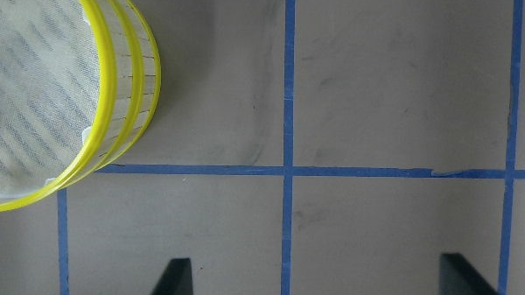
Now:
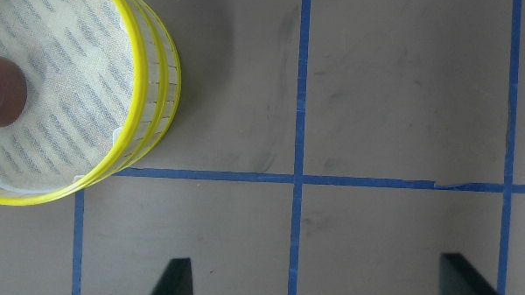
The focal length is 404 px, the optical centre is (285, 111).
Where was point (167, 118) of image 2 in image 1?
[147, 112]
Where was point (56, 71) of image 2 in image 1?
[20, 67]
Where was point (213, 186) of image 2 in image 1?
[199, 180]
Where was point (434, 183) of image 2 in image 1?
[431, 171]
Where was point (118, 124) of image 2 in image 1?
[90, 122]
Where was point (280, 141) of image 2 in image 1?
[268, 132]
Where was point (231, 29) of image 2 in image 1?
[211, 14]
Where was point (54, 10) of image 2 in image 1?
[15, 2]
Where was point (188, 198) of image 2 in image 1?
[174, 193]
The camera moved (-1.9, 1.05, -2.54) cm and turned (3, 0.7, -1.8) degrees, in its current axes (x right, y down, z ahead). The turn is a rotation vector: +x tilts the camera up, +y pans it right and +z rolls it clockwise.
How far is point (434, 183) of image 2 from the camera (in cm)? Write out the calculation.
Same point in image 1: (431, 171)
Lens distortion: small
Without the rotation = (431, 171) rotated by (-3, -0.7, 1.8) degrees = (425, 197)
Disparity in y = 197 - 183 = 14 px
Pixels from centre = 197 - 111 = 86 px
Depth = (focal length × move down - pixels from centre × move ahead) / disparity = (404 × 1.05 - 86 × (-2.54)) / 14 = (424.2 - (-218.44)) / 14 = 642.64 / 14 = 45.9 cm
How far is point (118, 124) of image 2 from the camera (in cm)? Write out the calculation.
Same point in image 1: (90, 122)
Lens distortion: small
Without the rotation = (90, 122) rotated by (-3, -0.7, 1.8) degrees = (83, 137)
Disparity in x = 83 - 118 = -35 px
Pixels from centre = 83 - 285 = -202 px
Depth = (focal length × move right - pixels from centre × move ahead) / disparity = (404 × (-1.9) - (-202) × (-2.54)) / (-35) = (-767.6 - 513.08) / (-35) = -1280.68 / (-35) = 36.6 cm
